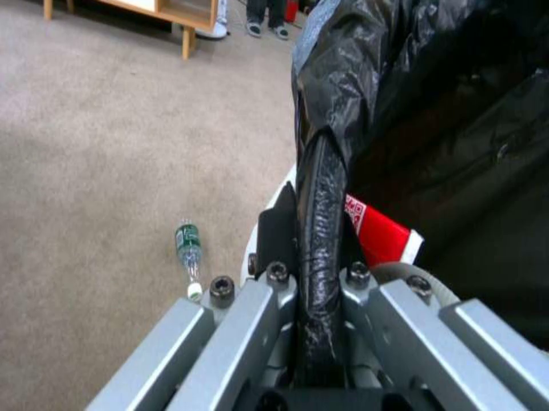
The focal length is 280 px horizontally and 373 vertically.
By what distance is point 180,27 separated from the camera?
1867mm

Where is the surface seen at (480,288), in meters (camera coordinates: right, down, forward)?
(0.151, 0.047, 0.200)

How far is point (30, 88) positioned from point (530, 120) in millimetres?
1384

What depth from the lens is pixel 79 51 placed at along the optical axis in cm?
131.2

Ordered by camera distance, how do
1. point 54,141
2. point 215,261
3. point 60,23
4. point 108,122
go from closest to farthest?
point 215,261, point 54,141, point 108,122, point 60,23

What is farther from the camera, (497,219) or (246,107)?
(246,107)

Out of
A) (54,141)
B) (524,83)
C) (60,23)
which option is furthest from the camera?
(60,23)

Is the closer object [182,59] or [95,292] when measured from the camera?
[95,292]

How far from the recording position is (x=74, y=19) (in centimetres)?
153.2

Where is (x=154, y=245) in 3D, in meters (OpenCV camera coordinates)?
(-0.305, 0.082, 0.725)

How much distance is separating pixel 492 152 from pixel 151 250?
0.705 m

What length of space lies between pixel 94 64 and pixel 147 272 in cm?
98.3

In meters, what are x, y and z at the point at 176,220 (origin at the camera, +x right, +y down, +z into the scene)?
(-0.272, 0.037, 0.794)

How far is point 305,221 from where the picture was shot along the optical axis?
100 millimetres

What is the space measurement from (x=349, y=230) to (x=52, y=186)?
90.5 cm

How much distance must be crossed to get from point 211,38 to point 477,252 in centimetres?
201.0

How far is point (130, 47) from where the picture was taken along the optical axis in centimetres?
148.5

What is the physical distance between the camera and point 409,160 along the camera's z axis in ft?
0.705

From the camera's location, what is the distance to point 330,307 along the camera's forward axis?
3.51 inches

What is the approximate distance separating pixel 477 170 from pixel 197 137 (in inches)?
40.14

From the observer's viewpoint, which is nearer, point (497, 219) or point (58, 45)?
point (497, 219)

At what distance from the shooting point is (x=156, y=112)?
1.135m

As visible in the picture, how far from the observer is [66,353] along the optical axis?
524mm
